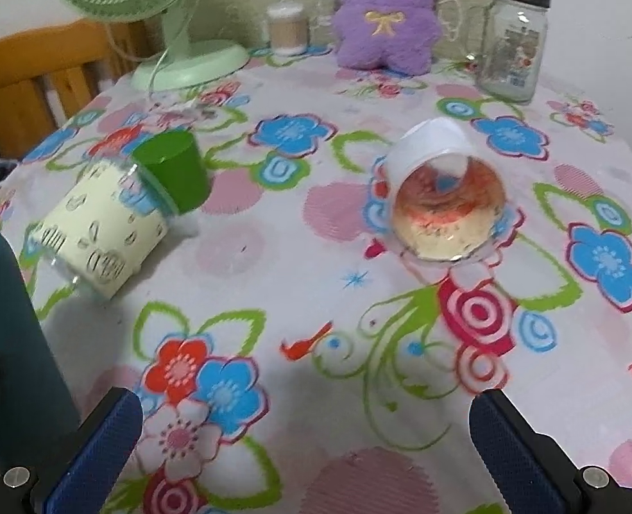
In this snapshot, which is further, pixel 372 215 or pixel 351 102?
pixel 351 102

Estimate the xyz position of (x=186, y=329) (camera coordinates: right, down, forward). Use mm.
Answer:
(-70, 39, 204)

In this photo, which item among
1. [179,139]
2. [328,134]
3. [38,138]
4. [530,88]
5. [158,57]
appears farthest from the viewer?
[38,138]

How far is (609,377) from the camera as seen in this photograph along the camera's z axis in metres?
0.168

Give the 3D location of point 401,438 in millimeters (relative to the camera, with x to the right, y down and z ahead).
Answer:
(39, 80, 160)

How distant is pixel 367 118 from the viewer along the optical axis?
1.196 feet

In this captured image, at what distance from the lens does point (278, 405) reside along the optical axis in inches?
6.82

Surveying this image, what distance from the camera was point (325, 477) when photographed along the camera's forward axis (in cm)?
14.8

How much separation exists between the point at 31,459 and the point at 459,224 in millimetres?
268

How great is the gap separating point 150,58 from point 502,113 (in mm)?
494

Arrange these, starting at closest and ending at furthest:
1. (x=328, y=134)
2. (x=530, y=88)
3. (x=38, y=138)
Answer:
(x=328, y=134) → (x=530, y=88) → (x=38, y=138)

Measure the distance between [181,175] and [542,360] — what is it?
25.0cm

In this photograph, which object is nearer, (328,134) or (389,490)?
(389,490)

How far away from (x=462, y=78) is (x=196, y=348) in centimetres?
46.0

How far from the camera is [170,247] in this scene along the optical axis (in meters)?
0.248

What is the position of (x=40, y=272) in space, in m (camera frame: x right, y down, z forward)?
(-0.200, 0.008, 0.237)

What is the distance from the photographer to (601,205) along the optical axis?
0.273 m

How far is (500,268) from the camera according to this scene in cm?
22.6

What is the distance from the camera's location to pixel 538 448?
72 millimetres

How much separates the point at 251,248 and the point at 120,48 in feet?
1.748

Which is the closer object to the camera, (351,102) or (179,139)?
(179,139)

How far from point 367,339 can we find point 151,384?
0.113 m

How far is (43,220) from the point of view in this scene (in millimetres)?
185
